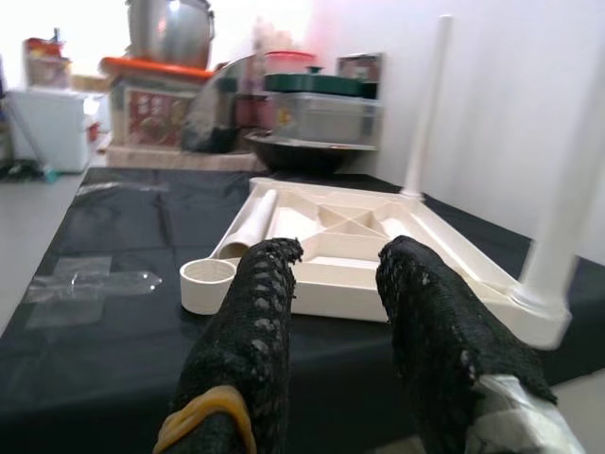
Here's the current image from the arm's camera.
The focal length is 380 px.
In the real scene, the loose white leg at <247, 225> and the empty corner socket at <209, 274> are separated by 123mm, point to point.
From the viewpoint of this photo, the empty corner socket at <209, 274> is 369mm away.
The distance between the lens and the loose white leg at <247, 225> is 480mm.
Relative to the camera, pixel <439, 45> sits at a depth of 701mm.
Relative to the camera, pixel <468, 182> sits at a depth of 850mm.
